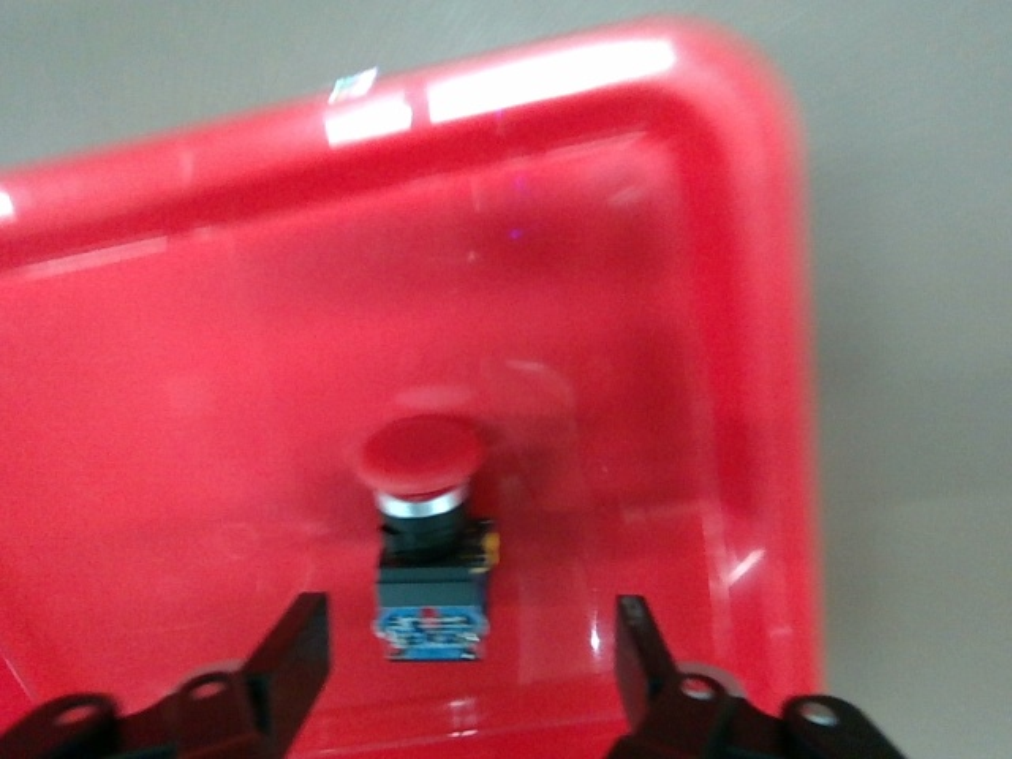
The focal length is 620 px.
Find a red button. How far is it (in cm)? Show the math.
Position in the image: (427, 454)
Edges: (359, 468), (482, 444)
Apparent span = sqrt((482 - 359)^2 + (468 - 444)^2) = 125 px
True span ≈ 4.1 cm
Depth = focal length * true span / apparent span = 620 * 4.1 / 125 = 20.3 cm
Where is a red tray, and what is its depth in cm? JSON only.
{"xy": [539, 241], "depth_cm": 19.0}
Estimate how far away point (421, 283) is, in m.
0.20
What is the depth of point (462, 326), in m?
0.20
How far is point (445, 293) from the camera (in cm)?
19.7
